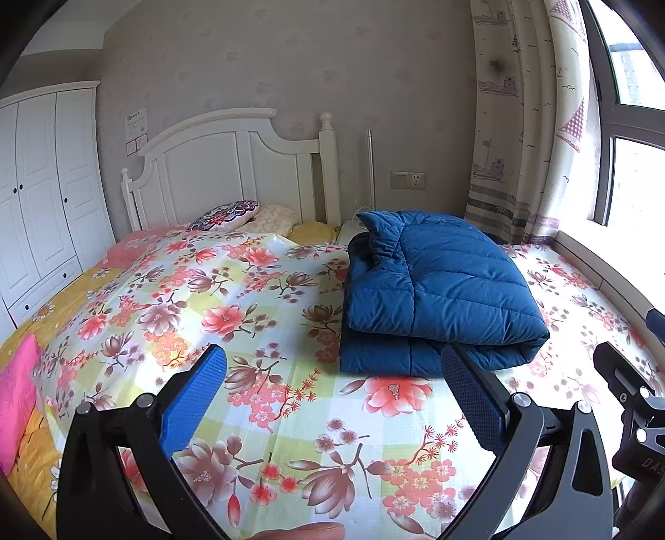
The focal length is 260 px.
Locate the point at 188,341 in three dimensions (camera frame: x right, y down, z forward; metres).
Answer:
(-0.229, 0.105, 0.347)

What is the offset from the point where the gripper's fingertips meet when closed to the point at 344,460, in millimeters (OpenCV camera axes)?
(10, 146, 70)

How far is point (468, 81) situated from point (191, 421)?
1489mm

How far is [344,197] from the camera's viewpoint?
128.1cm

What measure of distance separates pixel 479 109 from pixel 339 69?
689mm

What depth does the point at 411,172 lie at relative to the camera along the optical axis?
1.174m

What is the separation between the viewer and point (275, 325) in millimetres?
389

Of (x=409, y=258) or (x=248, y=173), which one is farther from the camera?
(x=248, y=173)

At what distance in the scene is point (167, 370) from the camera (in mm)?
293

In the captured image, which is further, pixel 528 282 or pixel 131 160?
pixel 131 160

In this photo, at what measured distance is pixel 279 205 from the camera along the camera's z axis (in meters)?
1.279

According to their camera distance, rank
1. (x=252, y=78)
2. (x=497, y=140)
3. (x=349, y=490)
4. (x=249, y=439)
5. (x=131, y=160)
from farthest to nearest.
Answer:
(x=131, y=160), (x=252, y=78), (x=497, y=140), (x=249, y=439), (x=349, y=490)

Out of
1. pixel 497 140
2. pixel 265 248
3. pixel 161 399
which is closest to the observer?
pixel 161 399

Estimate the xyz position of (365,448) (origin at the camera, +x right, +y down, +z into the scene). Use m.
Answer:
(0.031, 0.173, 0.211)

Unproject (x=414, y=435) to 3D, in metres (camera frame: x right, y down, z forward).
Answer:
(0.082, 0.166, 0.217)

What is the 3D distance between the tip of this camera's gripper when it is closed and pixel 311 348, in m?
0.224

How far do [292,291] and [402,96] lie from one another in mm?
1115

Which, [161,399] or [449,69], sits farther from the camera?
[449,69]

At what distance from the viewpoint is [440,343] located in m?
0.261

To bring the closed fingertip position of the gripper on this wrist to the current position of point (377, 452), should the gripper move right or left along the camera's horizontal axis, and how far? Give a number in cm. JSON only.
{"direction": "right", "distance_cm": 4.2}

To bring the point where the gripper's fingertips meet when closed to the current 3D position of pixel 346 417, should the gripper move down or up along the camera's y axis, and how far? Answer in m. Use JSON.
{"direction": "down", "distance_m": 0.120}

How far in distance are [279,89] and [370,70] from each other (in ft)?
1.541

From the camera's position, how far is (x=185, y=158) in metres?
1.232

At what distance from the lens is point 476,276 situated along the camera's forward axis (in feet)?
0.922

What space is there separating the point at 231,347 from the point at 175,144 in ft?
4.846

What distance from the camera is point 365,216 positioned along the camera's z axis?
414mm

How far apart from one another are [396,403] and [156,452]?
263mm
